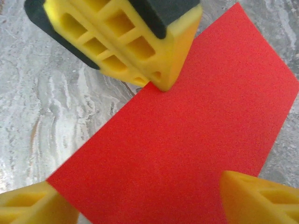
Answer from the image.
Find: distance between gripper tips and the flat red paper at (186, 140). 2.8 cm
